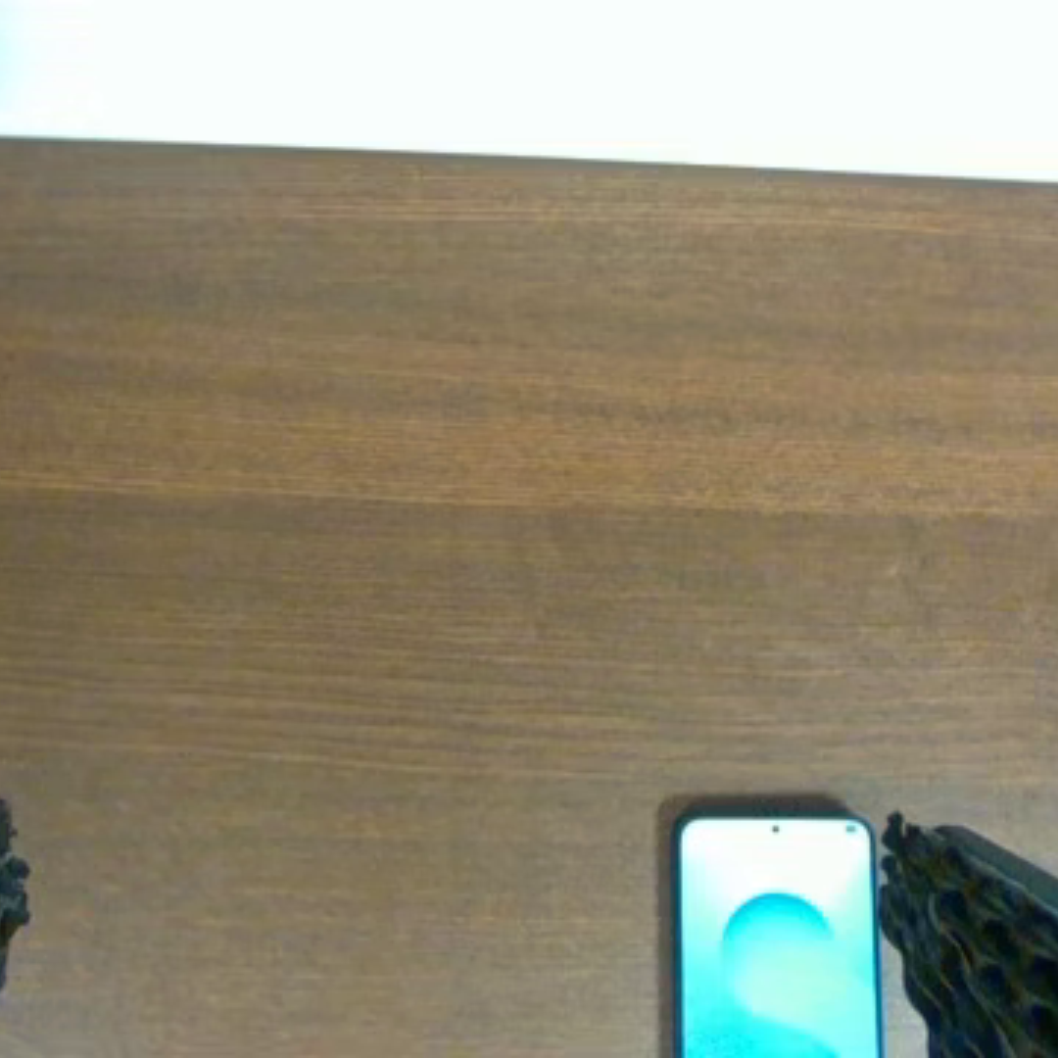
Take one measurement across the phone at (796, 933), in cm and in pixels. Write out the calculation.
True size ≈ 7.6 cm
Edges: (674, 933), (877, 933)
Apparent size = 877 - 674 = 203 px
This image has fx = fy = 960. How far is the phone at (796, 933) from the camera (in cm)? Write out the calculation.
Distance = focal length · true size / apparent size = 960 · 7.6 / 203 = 35.9 cm
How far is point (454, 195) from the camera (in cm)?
39.8
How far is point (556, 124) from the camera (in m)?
0.389
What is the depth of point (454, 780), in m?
0.363
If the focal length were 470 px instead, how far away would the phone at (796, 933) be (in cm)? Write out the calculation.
Distance = focal length · true size / apparent size = 470 · 7.6 / 203 = 17.6 cm
